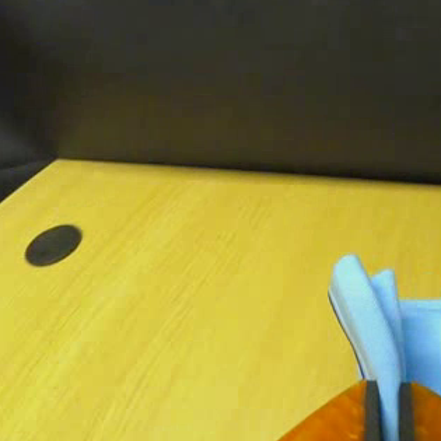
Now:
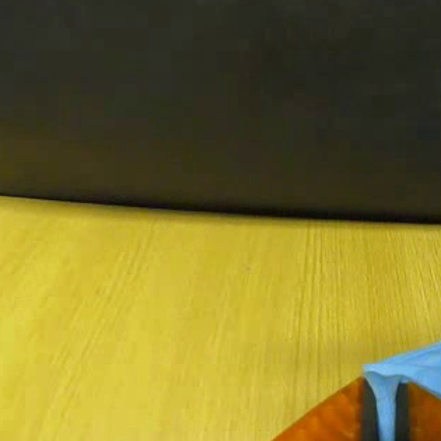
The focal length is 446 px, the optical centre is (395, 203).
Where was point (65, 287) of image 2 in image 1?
[185, 238]
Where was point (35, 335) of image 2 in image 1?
[151, 275]
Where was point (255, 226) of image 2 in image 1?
[367, 191]
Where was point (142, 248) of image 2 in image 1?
[261, 207]
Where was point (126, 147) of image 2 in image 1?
[251, 117]
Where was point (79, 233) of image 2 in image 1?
[202, 195]
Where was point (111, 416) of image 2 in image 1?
[212, 343]
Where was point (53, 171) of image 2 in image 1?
[181, 140]
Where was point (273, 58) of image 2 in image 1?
[382, 35]
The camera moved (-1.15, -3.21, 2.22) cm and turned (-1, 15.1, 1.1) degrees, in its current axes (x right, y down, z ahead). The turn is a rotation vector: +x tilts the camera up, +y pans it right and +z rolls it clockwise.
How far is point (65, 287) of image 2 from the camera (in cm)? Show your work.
In image 1: (185, 238)
Lens distortion: too large to triangulate
Estimated depth ≈ 21.1 cm
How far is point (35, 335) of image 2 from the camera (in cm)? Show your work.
In image 1: (151, 275)
Lens distortion: too large to triangulate
Estimated depth ≈ 17.7 cm
